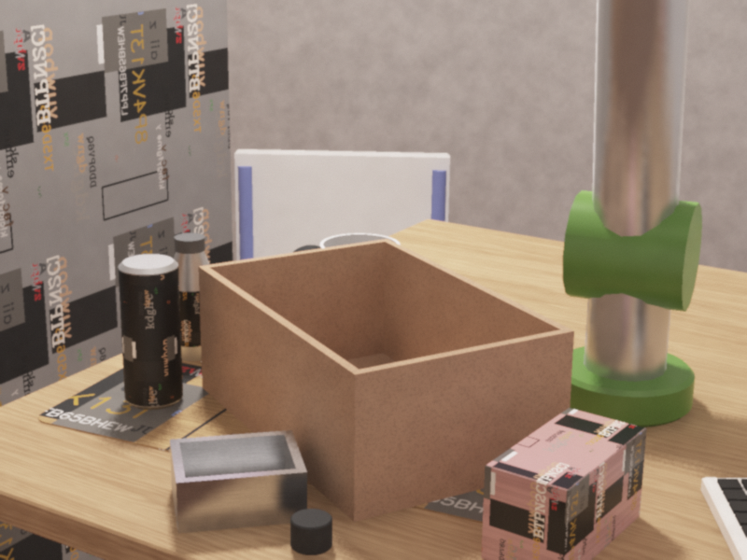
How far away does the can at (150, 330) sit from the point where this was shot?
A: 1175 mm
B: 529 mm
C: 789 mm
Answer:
A
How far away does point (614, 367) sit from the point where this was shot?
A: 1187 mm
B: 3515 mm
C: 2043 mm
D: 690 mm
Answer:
A
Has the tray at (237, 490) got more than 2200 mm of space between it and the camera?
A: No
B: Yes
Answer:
A
